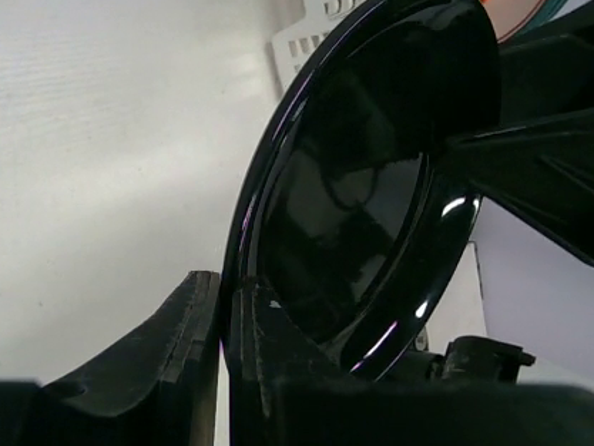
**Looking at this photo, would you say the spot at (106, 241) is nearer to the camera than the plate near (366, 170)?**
no

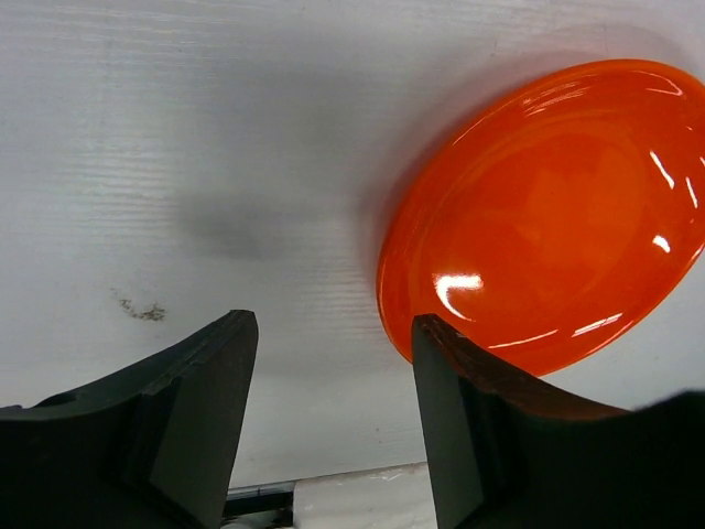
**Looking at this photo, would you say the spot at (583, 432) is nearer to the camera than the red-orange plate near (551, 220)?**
yes

